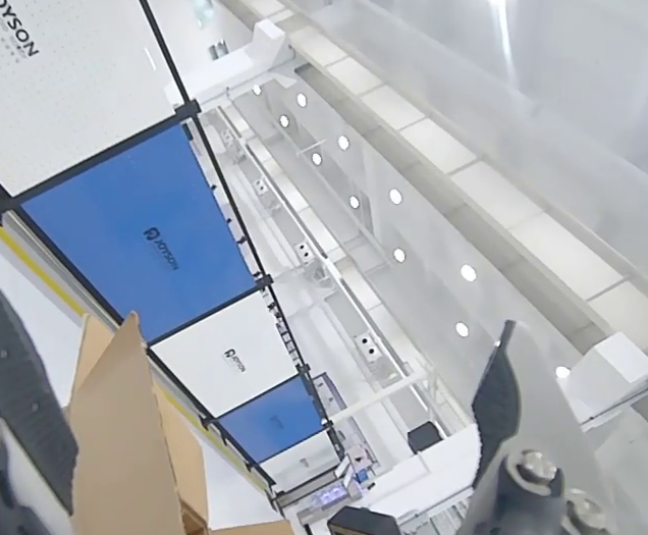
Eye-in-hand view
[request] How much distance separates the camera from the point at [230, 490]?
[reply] about 13.7 feet
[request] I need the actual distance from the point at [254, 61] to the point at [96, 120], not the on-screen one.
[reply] about 30.5 feet
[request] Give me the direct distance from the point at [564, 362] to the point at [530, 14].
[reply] about 18.7 feet
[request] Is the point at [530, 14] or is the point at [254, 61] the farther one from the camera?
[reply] the point at [254, 61]
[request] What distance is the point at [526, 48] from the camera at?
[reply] about 27.6 feet
